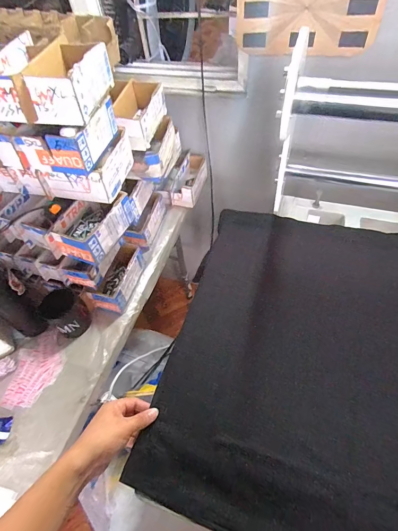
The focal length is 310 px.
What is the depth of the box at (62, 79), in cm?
55.4
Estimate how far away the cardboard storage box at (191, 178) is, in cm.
98.2
